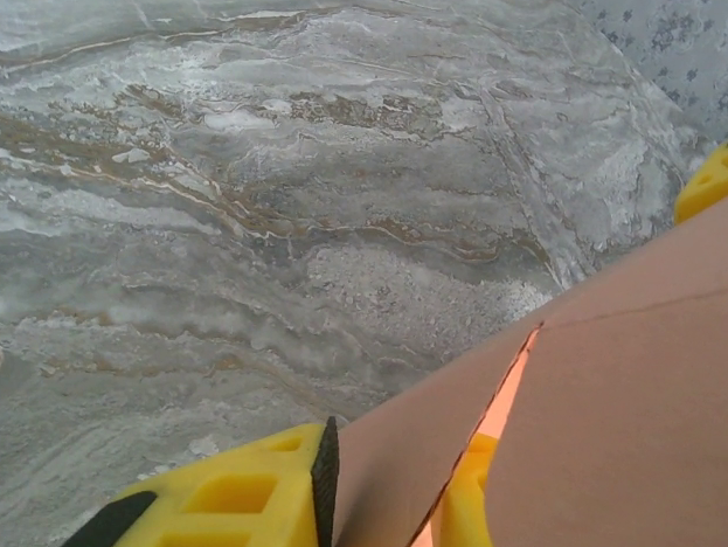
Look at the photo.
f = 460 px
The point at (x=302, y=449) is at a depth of 7.7 centimetres.
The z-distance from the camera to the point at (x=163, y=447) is 16.6 centimetres.
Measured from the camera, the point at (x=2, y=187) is 19.3 centimetres away.
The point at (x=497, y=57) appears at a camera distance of 42.2 centimetres.
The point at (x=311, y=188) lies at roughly 25.6 centimetres from the camera.
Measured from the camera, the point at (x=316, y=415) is 19.2 centimetres away.
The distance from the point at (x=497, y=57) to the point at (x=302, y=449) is 43.5 centimetres.
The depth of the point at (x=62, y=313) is 17.7 centimetres.
